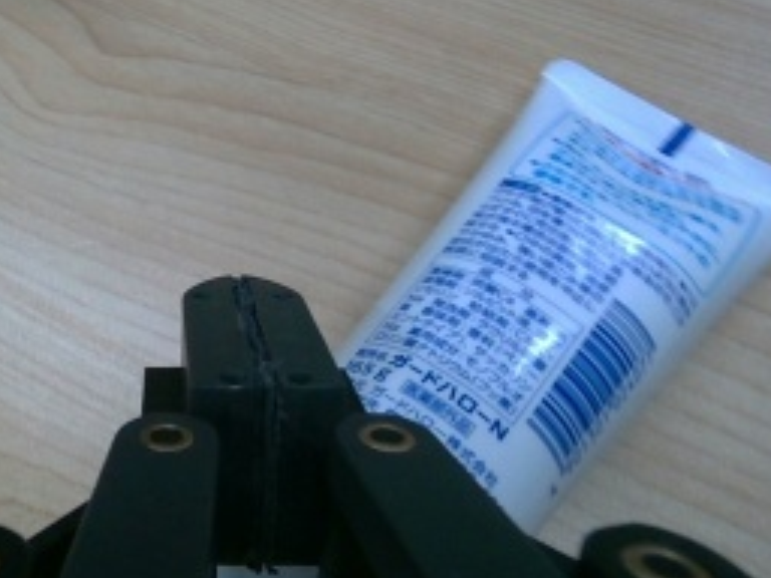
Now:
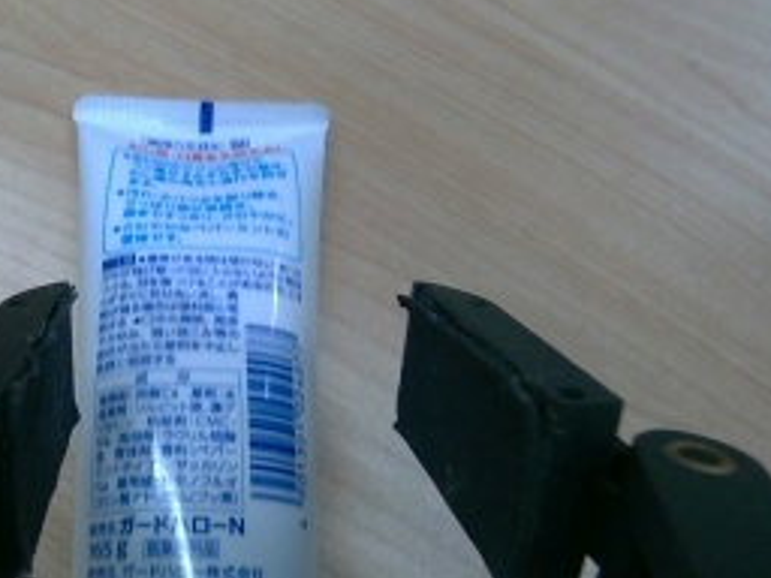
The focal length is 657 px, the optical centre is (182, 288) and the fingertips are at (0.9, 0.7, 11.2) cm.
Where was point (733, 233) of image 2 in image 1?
out of view
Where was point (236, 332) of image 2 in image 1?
[600, 297]
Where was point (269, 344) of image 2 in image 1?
[625, 328]
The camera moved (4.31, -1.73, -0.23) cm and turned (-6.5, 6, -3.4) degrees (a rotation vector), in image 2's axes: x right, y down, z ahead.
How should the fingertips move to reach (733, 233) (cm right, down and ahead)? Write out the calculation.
Match in image 1: out of view, so can't triangulate
Estimated depth ≈ 15.7 cm
Right of the camera = (x − centre x) × depth ÷ focal length = (733 − 182) × 15.7 ÷ 657 = 13.2 cm
Down from the camera = (y − centre y) × depth ÷ focal length = (233 − 288) × 15.7 ÷ 657 = -1.3 cm
Offset = (right, down, depth) − fingertips = (13.2, -1.3, 15.7) − (0.9, 0.7, 11.2) = (12.3, -2.0, 4.5) cm
Would the fingertips close on that exact spot? no
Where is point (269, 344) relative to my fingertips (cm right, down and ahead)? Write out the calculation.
Match in image 1: (625, 328)
Lens distortion: small
Without the rotation = (625, 328) rotated by (6.5, -6, 3.4) degrees = (530, 276)
Parallax in x = 530 − 269 = 261 px
Pixels from centre = 530 − 182 = 348 px
Depth = (focal length × move right − pixels from centre × move ahead) ÷ parallax = (657 × 4.31 − 348 × (-0.23)) ÷ 261 = (2831.67 − (-80.04)) ÷ 261 = 2911.71 ÷ 261 = 11.2 cm
Right of the camera = (x − centre x) × depth ÷ focal length = (269 − 182) × 11.2 ÷ 657 = 1.5 cm
Down from the camera = (y − centre y) × depth ÷ focal length = (344 − 288) × 11.2 ÷ 657 = 1.0 cm
Offset = (right, down, depth) − fingertips = (1.5, 1.0, 11.2) − (0.9, 0.7, 11.2) = (0.6, 0.3, 0.0) cm
Would the fingertips close on that exact spot? yes
